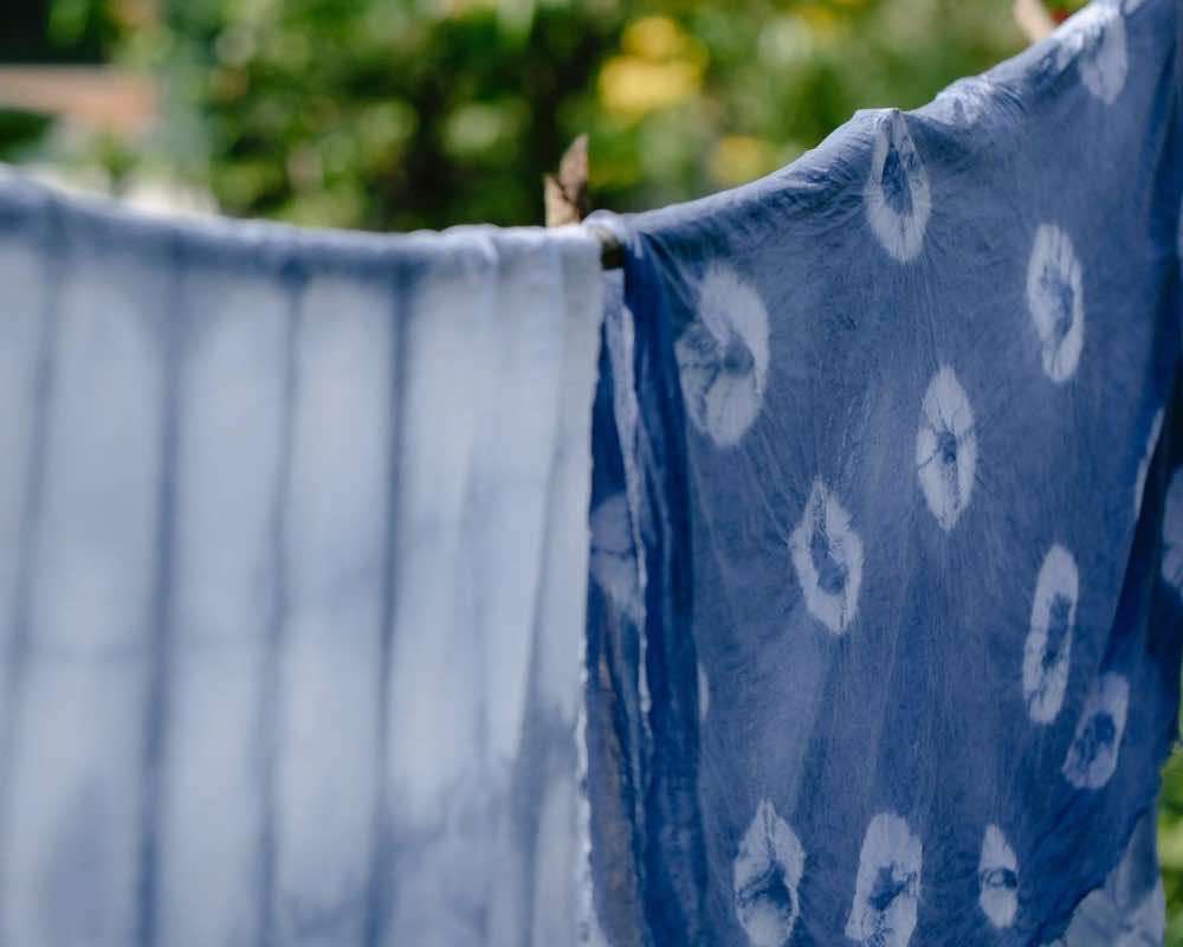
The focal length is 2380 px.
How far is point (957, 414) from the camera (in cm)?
116.3
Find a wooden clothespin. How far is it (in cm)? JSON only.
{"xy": [576, 200], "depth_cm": 106.2}
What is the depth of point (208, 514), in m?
0.846
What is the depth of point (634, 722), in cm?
99.3
